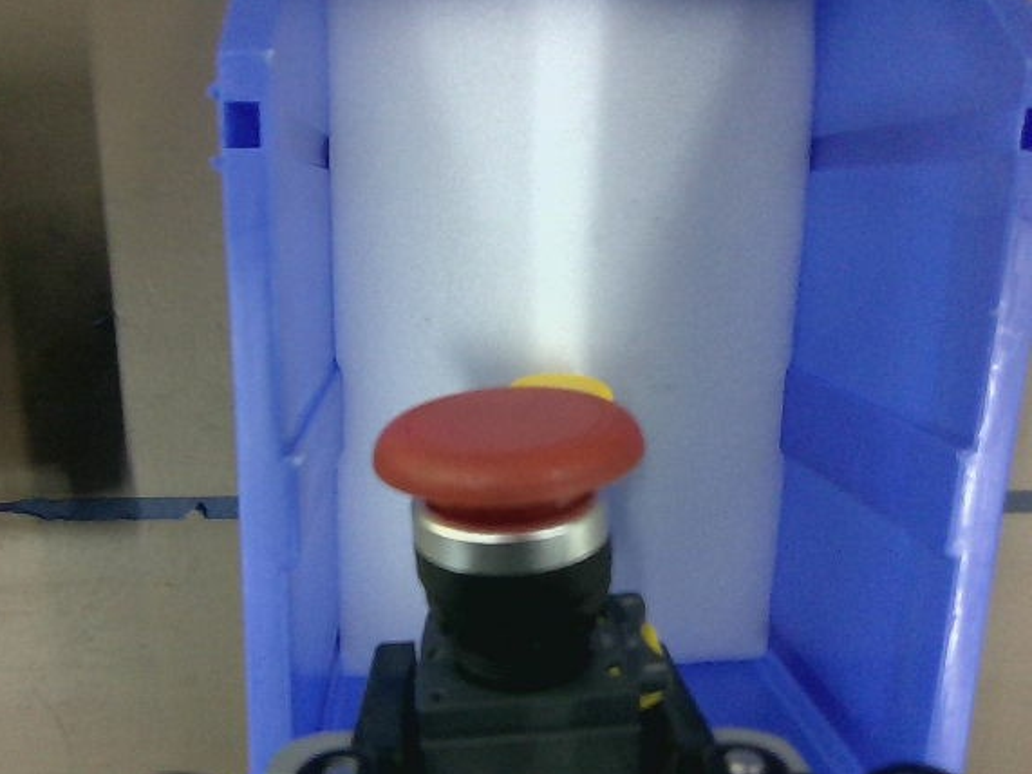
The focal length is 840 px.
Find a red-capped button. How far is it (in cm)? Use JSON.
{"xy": [503, 454], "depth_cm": 13.7}
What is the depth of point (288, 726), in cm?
23.9
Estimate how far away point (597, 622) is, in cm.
14.5
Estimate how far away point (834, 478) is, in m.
0.29
